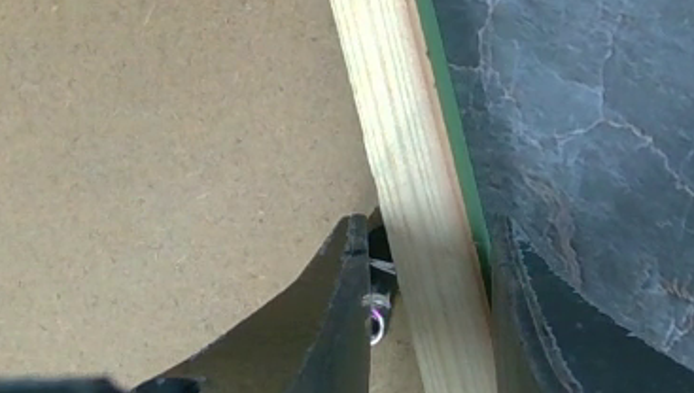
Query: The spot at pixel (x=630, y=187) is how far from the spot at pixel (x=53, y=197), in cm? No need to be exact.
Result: 12cm
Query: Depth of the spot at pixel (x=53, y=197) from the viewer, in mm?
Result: 176mm
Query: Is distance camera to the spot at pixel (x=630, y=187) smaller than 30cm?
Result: yes
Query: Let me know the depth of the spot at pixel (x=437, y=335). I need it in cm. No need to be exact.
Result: 15cm
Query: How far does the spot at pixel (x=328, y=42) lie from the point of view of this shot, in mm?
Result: 154mm
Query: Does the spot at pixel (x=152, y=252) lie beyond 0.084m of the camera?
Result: yes
